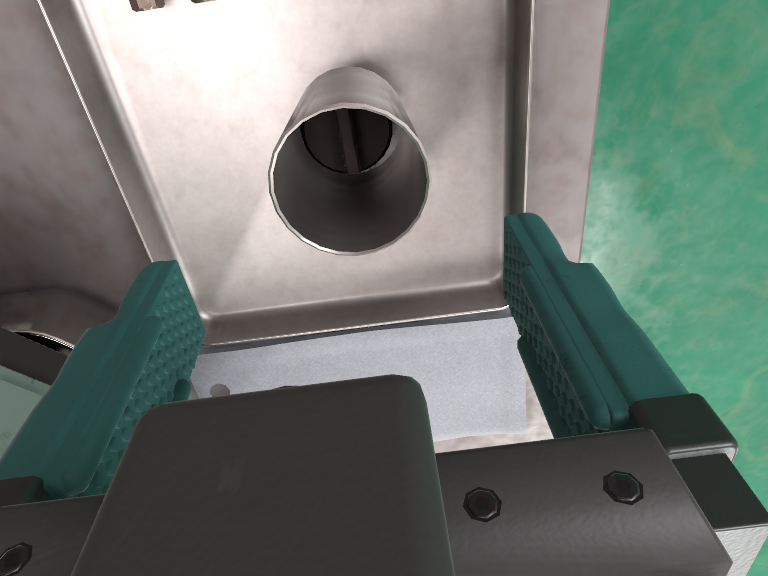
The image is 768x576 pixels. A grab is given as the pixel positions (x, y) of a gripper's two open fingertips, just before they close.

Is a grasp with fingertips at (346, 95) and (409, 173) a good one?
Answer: No

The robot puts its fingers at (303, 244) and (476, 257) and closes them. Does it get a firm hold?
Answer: No

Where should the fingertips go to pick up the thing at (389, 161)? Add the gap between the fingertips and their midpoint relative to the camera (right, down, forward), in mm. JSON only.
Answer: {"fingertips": [[252, 155], [447, 164]], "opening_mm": 90, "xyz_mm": [-15, -59, 240]}

